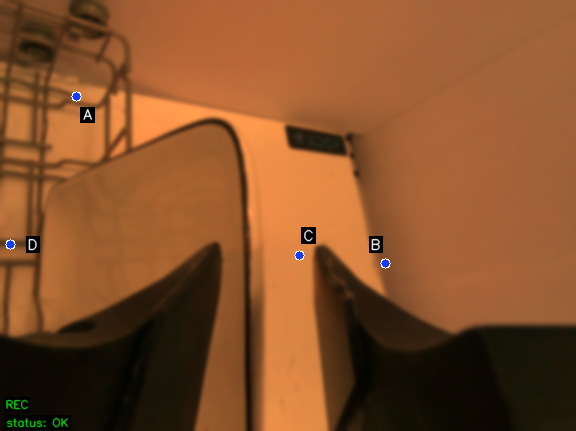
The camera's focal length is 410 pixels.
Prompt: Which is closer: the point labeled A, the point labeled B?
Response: the point labeled A

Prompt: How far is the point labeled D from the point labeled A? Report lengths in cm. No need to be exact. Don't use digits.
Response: fifteen centimetres

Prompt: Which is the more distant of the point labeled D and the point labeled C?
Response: the point labeled C

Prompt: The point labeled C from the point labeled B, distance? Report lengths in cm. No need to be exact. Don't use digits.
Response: eighteen centimetres

